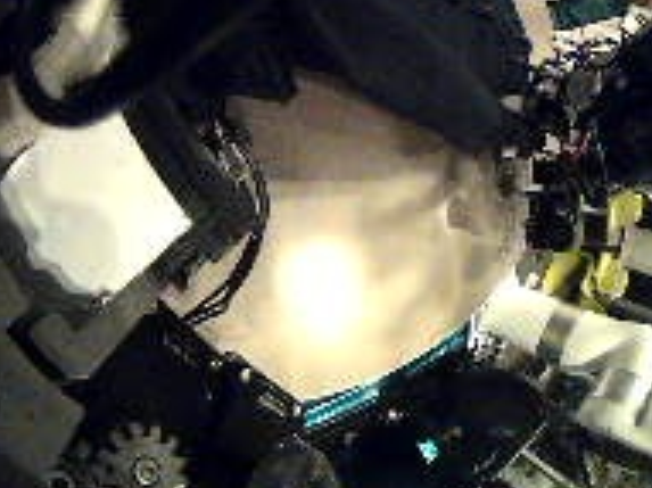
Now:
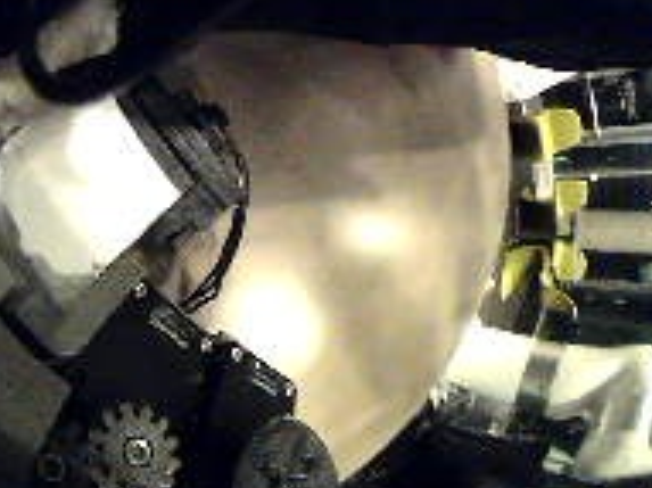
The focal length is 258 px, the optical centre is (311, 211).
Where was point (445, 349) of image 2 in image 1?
[488, 279]
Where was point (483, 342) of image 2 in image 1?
[516, 295]
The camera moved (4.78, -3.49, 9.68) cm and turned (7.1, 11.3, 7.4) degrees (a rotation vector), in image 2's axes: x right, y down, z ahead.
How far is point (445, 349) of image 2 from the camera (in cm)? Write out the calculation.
In image 1: (488, 279)
Lens distortion: too large to triangulate
Depth ~ 20.6 cm
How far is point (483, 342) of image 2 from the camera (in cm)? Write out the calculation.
In image 1: (516, 295)
Lens distortion: too large to triangulate
Depth ~ 28.1 cm
